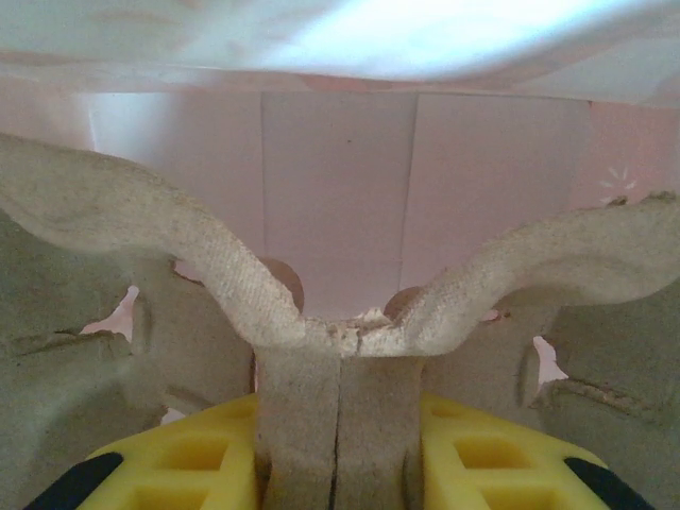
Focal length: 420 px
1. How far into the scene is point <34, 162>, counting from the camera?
64 millimetres
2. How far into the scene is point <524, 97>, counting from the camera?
173 millimetres
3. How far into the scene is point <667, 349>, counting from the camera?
99 millimetres
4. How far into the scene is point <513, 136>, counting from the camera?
179 millimetres
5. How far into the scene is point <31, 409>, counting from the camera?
92 millimetres
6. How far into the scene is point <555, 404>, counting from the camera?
120 millimetres
